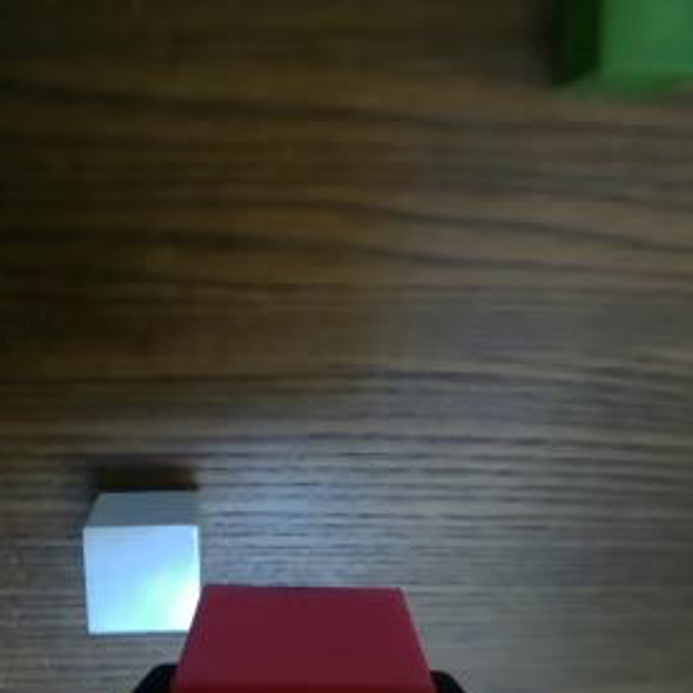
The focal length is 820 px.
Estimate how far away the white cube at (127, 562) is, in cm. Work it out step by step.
Real size ≈ 2.5 cm
Opposite edges: (84, 562), (198, 562)
Apparent size = 198 - 84 = 114 px
Depth = focal length * real size / apparent size = 820 * 2.5 / 114 = 18.0 cm
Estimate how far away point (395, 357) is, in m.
0.208
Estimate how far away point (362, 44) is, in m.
0.194
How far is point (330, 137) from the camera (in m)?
0.196
